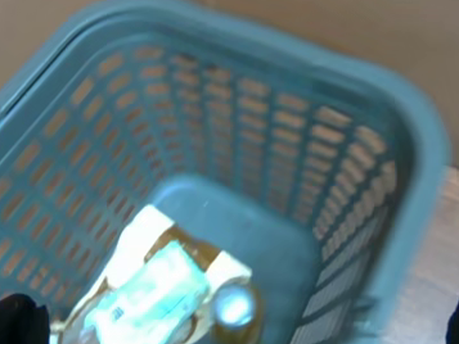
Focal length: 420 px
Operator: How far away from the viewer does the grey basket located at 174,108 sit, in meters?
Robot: 0.430 meters
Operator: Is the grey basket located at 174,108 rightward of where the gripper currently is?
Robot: no
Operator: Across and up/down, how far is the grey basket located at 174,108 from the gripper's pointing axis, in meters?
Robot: left: 0.059 meters / down: 0.059 meters
